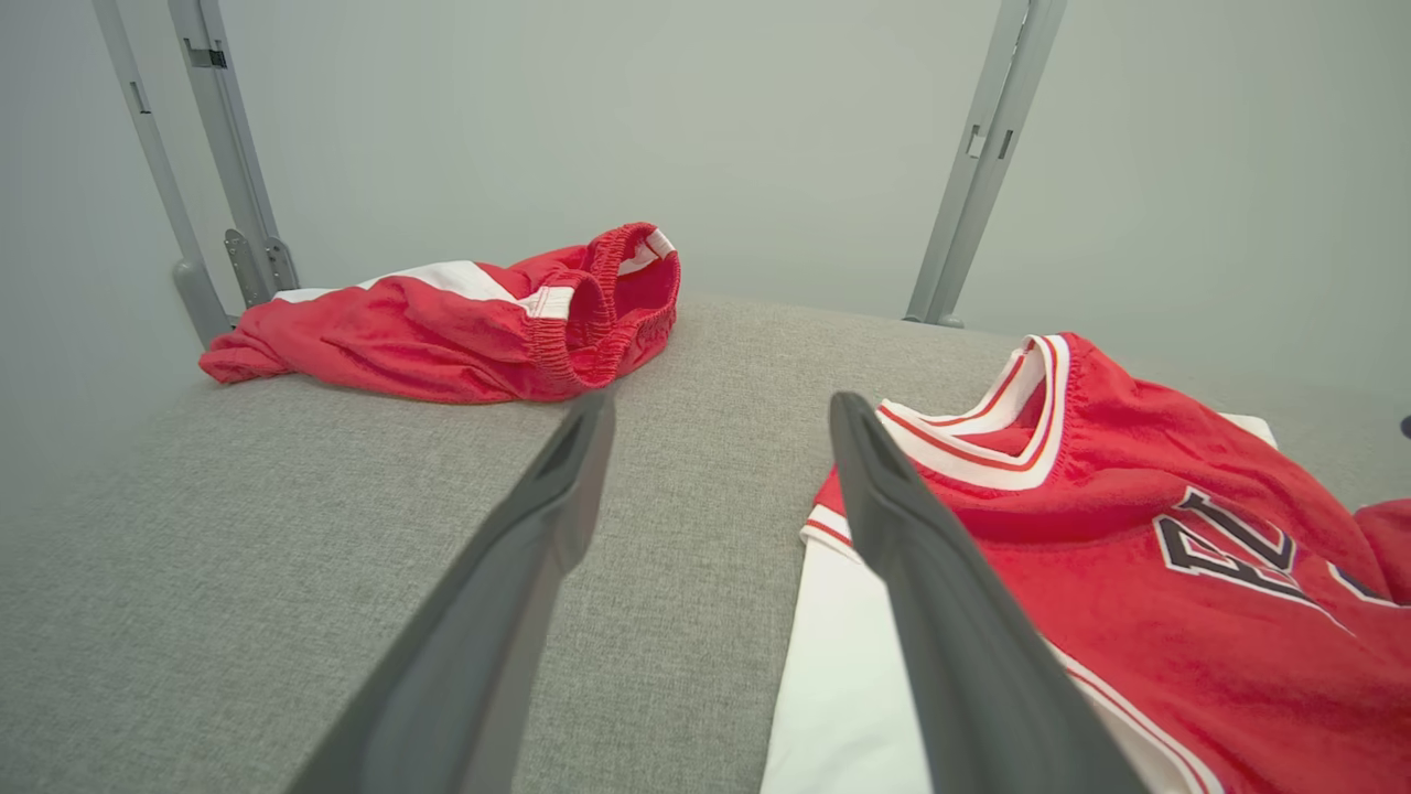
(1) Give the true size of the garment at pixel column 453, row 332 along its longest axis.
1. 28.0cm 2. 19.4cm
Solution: 1.
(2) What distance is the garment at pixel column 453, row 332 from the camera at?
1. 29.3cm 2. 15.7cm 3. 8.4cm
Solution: 1.
